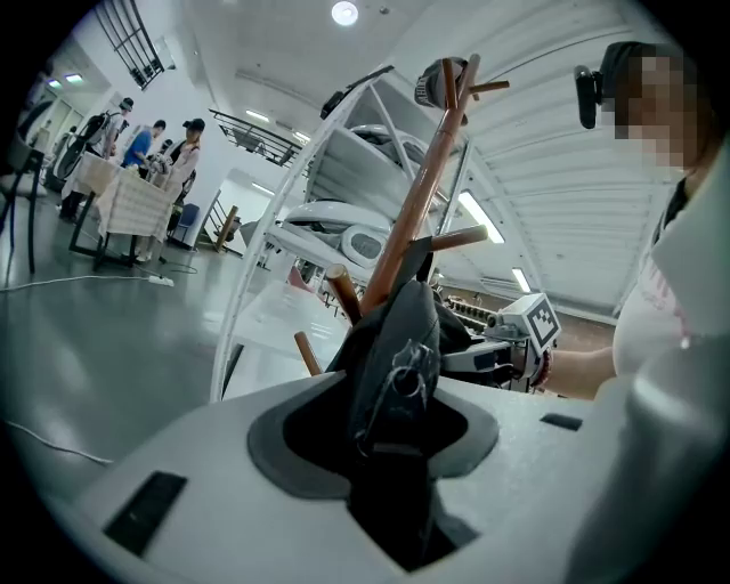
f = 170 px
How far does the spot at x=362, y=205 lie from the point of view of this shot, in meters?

1.038 m.

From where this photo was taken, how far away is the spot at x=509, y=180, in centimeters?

159.8 cm.

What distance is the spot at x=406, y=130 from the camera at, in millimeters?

733 mm.

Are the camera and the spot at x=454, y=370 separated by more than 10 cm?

Yep.

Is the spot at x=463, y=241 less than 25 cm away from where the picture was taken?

Yep.

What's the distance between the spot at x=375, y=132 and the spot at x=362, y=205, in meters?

0.509 m.

